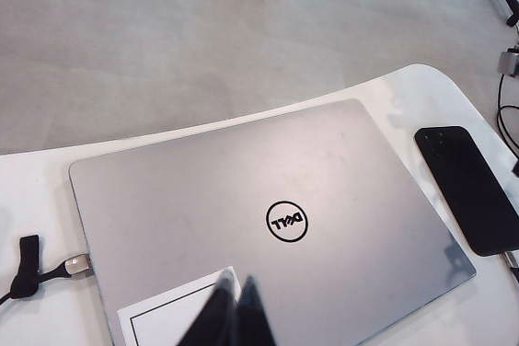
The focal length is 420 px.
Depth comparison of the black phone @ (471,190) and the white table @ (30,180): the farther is the black phone.
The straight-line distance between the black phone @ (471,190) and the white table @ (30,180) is 45cm.
